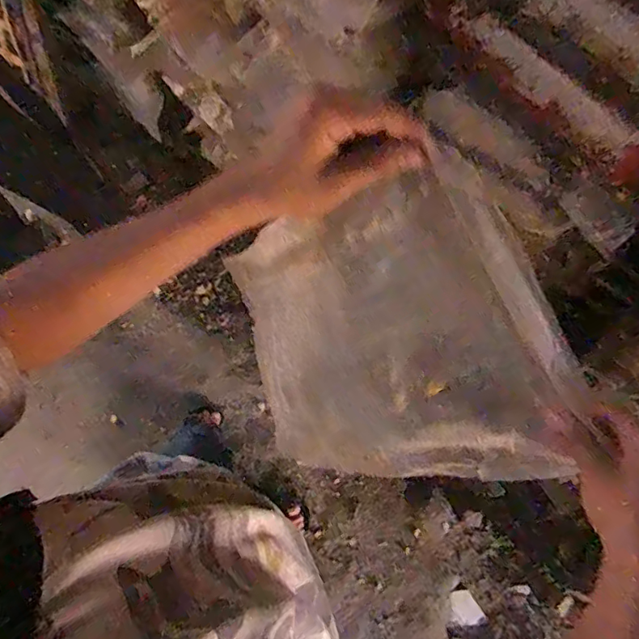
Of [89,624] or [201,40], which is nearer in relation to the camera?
[89,624]

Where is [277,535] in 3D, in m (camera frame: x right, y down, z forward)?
(-0.046, 0.235, 0.543)

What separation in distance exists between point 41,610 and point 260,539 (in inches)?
12.29

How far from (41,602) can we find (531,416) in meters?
0.361

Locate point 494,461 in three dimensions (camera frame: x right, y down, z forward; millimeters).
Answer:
(159, 130, 468)

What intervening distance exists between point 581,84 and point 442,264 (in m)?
0.337

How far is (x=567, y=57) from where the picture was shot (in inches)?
22.11

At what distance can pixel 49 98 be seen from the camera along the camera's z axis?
62.70 inches

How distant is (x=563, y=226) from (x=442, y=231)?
0.397 meters

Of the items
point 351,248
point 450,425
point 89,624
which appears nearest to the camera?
point 89,624

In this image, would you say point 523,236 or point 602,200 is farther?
point 523,236

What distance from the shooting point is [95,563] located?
255 millimetres

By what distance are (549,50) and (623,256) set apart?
0.268m

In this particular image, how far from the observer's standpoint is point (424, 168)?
34.2 cm

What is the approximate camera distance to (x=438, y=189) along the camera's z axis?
13.80 inches

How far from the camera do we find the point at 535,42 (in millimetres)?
575

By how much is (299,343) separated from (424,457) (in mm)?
192

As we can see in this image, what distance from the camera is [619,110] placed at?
555mm

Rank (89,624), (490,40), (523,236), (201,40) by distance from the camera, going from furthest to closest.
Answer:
(201,40) > (523,236) > (490,40) > (89,624)

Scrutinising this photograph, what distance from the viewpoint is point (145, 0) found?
1011mm

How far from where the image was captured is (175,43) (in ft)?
3.396

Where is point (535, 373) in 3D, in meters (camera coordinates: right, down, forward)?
(0.166, 0.042, 0.399)

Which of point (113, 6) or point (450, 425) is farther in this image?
point (113, 6)
